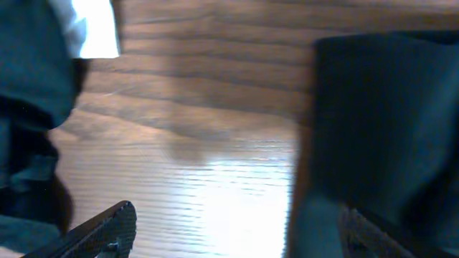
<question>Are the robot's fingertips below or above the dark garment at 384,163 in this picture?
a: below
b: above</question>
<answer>a</answer>
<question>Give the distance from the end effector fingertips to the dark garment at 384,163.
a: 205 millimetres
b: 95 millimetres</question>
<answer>b</answer>
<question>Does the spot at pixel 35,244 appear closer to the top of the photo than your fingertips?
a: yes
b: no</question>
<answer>b</answer>
